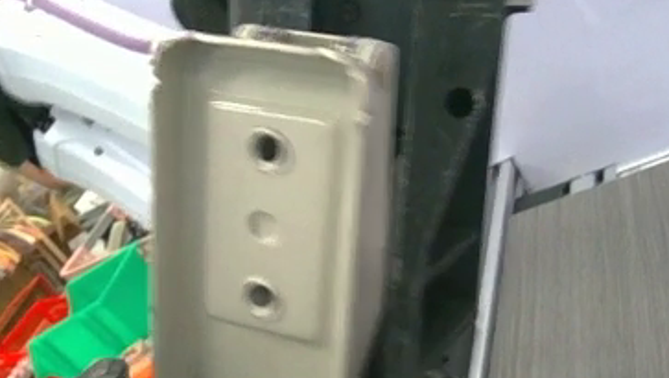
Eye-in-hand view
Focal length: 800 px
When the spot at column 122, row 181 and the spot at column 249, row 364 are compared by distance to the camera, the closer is the spot at column 249, row 364.
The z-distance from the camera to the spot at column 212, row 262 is 12.2 cm.
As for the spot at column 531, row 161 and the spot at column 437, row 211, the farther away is the spot at column 531, row 161.
